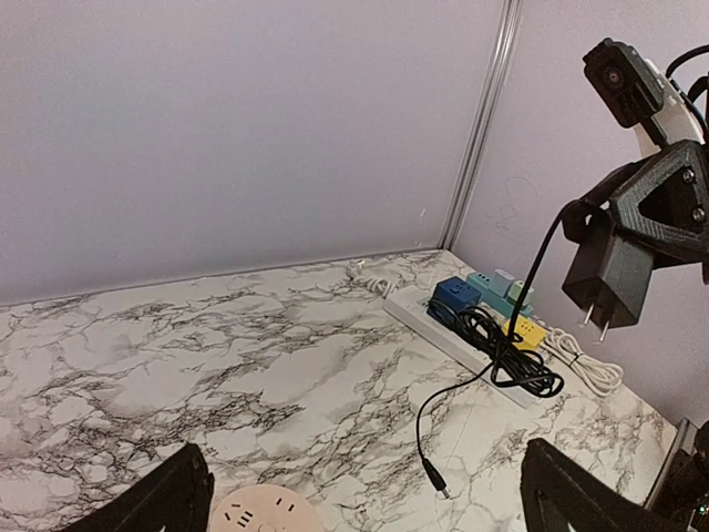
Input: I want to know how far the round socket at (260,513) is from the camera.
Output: approximately 278mm
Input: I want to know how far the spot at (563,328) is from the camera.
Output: approximately 734mm
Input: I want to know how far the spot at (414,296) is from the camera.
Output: approximately 663mm
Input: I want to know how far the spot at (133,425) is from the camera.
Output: approximately 345mm
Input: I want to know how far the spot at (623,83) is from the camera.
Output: approximately 167mm
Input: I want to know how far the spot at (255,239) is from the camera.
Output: approximately 681mm
